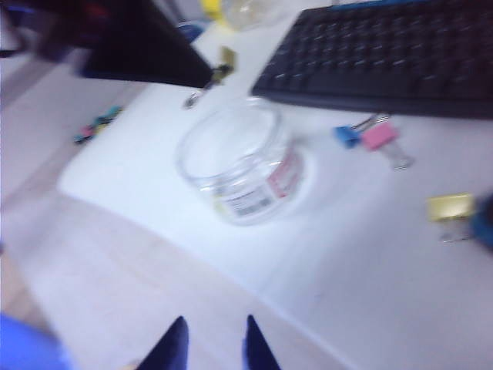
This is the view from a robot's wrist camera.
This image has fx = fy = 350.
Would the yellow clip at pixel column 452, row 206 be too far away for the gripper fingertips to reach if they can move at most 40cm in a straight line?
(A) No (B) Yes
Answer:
(A)
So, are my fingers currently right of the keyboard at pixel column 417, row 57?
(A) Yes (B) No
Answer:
(B)
